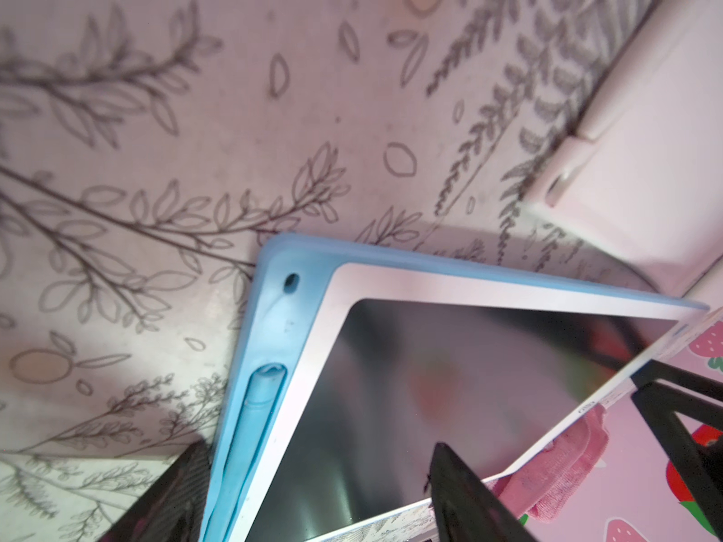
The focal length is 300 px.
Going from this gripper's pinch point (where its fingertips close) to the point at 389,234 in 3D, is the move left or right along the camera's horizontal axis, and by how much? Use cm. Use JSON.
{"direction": "right", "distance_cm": 1.8}

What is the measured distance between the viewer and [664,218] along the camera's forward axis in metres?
0.15

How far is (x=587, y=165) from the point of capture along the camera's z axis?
0.317 ft

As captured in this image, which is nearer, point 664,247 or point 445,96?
point 445,96

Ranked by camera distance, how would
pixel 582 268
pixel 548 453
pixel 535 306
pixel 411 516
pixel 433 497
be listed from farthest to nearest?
pixel 548 453, pixel 411 516, pixel 582 268, pixel 535 306, pixel 433 497

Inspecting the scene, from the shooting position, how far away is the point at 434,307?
3.61 inches

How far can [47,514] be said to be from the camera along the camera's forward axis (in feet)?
0.23

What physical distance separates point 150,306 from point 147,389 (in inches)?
0.95

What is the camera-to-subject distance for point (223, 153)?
0.159 feet

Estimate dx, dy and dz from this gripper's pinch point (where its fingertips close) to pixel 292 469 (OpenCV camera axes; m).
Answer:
(-0.015, 0.018, 0.018)

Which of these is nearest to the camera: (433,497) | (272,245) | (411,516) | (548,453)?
(272,245)

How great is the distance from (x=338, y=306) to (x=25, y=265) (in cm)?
5.8

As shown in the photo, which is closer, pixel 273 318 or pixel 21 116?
pixel 21 116

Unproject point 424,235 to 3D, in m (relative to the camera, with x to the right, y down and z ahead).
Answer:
(0.016, -0.009, 0.084)

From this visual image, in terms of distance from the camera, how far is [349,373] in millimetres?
91

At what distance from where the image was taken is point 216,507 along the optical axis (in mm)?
104

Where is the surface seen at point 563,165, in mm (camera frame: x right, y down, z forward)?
(53, -27, 90)

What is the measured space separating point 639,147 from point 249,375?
0.436ft

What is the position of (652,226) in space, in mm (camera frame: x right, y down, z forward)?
(124, -18, 148)

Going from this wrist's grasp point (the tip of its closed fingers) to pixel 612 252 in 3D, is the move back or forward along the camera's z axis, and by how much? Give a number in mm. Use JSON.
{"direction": "forward", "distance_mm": 49}

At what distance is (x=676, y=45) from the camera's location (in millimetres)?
81

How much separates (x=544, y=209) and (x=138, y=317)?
10.8cm

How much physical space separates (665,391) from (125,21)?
1.036 feet

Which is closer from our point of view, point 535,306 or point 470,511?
point 470,511

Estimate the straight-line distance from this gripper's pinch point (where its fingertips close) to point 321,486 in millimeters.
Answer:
56

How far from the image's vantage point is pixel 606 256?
147mm

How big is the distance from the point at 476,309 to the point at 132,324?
94mm
